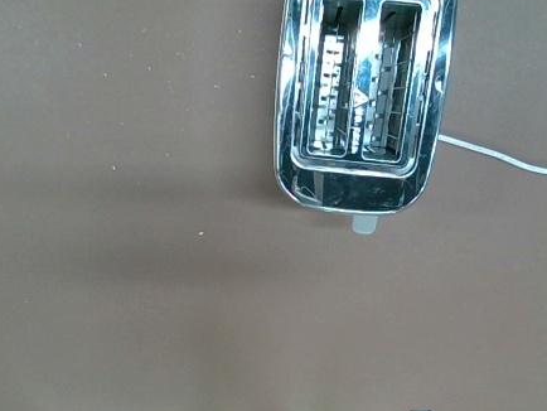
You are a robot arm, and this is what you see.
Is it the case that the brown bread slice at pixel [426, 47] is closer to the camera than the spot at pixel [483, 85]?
no brown bread slice in view

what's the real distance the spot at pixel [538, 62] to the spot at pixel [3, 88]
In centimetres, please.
67.5 cm

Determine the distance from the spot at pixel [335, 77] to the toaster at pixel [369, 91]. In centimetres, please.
3.8 cm

